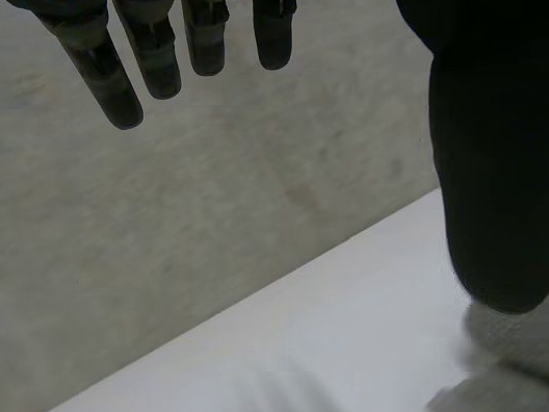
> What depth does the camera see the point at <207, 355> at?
That's 529 millimeters.
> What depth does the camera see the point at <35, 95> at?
That's 566 millimeters.
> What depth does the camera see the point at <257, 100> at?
That's 647 millimeters.
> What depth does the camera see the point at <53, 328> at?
That's 586 millimeters.
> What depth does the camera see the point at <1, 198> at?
That's 562 millimeters.
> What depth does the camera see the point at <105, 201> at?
That's 596 millimeters.
